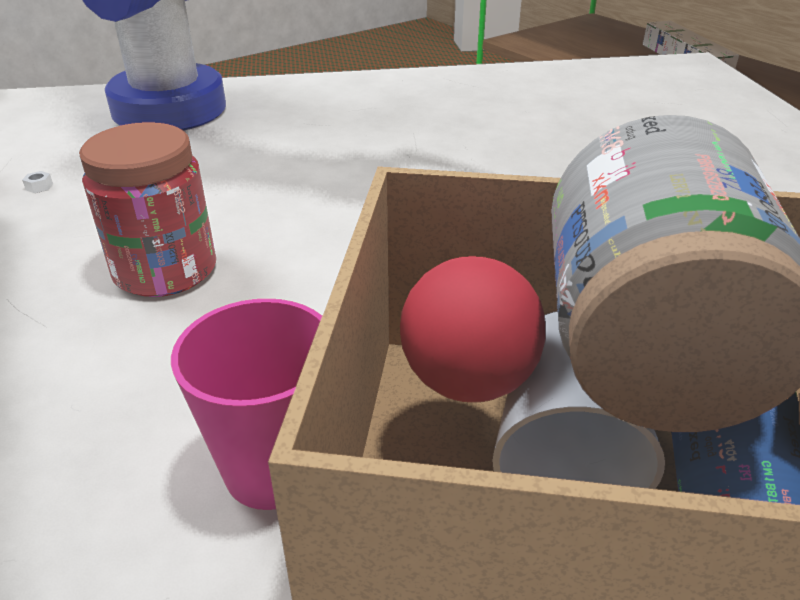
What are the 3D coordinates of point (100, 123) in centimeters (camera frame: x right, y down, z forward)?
(-30.4, -17.9, 71.7)

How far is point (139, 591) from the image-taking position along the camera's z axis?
308 millimetres

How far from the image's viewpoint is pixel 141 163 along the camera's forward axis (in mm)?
422

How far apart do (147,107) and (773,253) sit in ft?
1.982

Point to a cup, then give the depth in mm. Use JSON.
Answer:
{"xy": [244, 369], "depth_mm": 354}

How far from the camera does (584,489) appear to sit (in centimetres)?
20.4

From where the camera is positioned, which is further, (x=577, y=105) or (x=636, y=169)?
(x=577, y=105)

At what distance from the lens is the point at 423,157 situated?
2.141ft

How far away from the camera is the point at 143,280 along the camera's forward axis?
465 millimetres

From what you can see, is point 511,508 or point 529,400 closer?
point 511,508

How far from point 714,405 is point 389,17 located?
3485 mm

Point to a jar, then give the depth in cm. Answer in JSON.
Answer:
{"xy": [676, 277], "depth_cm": 22.4}

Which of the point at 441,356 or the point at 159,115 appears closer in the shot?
the point at 441,356

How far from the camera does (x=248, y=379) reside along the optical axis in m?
0.357

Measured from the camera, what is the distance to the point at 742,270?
220 millimetres

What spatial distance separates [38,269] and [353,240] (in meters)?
0.308

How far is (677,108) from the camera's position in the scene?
746 mm

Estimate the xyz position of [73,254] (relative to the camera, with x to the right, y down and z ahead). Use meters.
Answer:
(-0.242, -0.034, 0.523)

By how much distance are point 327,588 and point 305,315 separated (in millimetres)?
129
